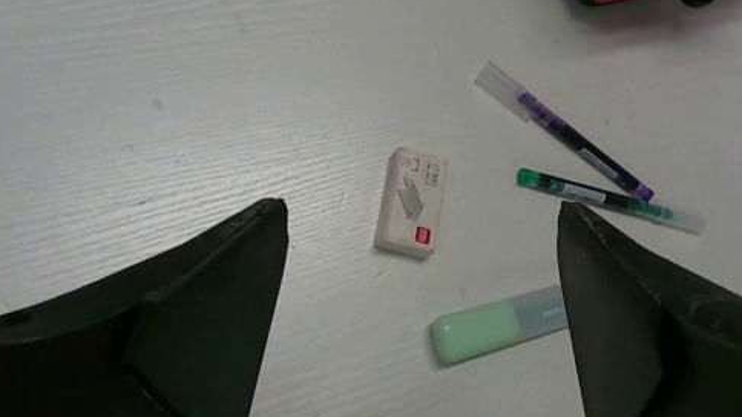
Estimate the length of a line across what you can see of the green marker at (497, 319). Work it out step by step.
Actual size ≈ 2.5 cm
Opposite edges: (492, 302), (506, 347)
Size in the image = √((506 − 492)² + (347 − 302)²) = 47 px
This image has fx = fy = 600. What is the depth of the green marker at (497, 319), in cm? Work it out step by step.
Distance from the camera = focal length × actual size ÷ size in the image = 600 × 2.5 ÷ 47 = 31.9 cm
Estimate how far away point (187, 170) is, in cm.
30.3
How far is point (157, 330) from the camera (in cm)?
8.4
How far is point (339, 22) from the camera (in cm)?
36.2
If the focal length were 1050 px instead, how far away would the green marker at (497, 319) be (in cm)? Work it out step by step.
Distance from the camera = focal length × actual size ÷ size in the image = 1050 × 2.5 ÷ 47 = 55.9 cm
